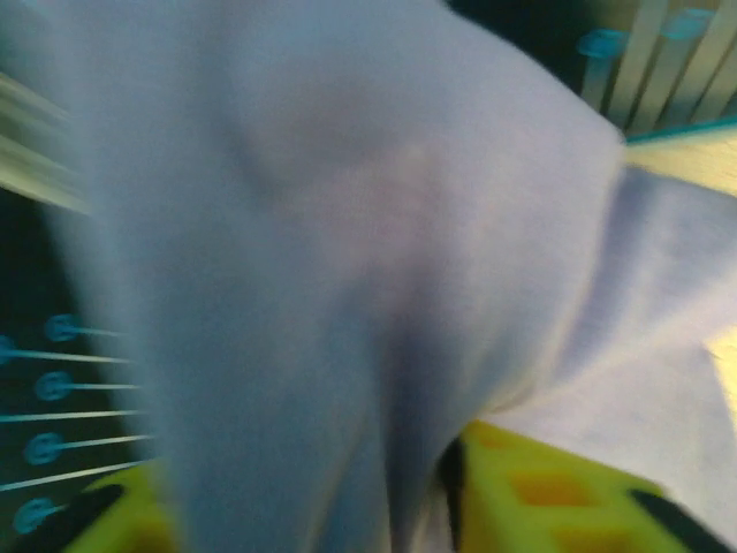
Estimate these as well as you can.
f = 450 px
front-most of the spot at (584, 468), the spot at (54, 294)	the spot at (584, 468)
the spot at (63, 467) z-depth	28.7 centimeters
the spot at (122, 419) vs the spot at (658, 167) nearer camera	the spot at (658, 167)
estimated depth of the spot at (66, 453)	28.9 centimeters
the spot at (91, 384) depth estimate	31.1 centimeters
